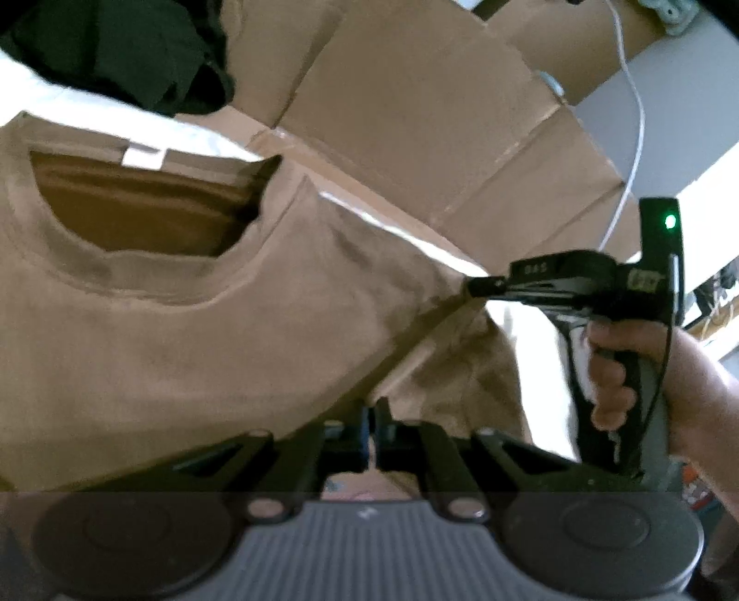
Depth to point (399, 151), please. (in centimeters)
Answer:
32.3 cm
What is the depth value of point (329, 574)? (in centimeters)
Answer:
4.2 cm
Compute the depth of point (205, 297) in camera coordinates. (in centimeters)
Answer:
14.8 cm
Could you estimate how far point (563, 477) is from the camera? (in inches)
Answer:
2.5 in
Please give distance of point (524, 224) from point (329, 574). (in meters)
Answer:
0.408 m
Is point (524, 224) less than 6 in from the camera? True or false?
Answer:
false
